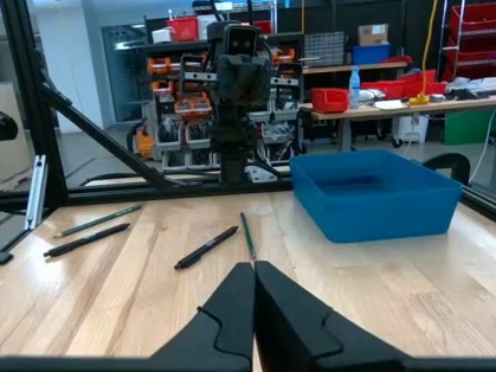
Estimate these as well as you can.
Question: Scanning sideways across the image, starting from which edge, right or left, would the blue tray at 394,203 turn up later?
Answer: left

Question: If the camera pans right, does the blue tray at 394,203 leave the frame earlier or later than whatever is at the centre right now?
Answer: later

